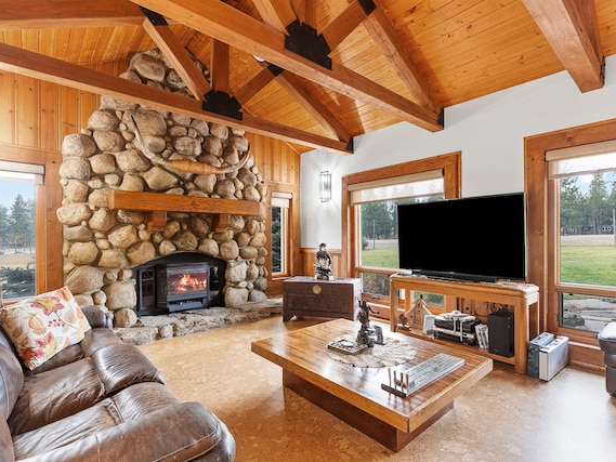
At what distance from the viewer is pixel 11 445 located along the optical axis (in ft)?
3.32

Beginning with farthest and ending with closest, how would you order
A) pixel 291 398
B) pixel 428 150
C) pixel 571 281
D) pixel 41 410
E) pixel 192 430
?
pixel 428 150 > pixel 571 281 > pixel 291 398 > pixel 41 410 > pixel 192 430

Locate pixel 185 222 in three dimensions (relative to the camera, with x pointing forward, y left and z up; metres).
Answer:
(4.58, 1.61, 0.11)

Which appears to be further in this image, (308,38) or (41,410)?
(308,38)

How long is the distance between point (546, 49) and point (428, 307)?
288cm

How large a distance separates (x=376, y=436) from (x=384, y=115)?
3642 millimetres

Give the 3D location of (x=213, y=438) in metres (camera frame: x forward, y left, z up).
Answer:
(1.11, 0.30, -0.67)

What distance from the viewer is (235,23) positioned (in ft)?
6.96

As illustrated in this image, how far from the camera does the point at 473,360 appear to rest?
2079mm

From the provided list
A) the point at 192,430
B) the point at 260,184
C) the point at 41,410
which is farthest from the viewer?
the point at 260,184

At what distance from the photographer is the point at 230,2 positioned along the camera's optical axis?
372 cm

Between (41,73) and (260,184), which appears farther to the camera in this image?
(260,184)

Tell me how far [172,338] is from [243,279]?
4.42ft

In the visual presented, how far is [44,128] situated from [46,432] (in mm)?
3630

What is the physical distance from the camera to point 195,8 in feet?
6.39

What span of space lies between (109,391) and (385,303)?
364 cm

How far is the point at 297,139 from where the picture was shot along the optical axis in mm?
4256

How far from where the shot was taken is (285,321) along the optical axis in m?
4.48

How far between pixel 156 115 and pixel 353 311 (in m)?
3.43

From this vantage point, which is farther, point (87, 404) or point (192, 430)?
point (87, 404)

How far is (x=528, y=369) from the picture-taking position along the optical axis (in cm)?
270

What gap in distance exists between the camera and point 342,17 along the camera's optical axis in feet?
9.14

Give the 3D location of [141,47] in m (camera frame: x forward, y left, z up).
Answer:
(4.22, 2.02, 2.24)
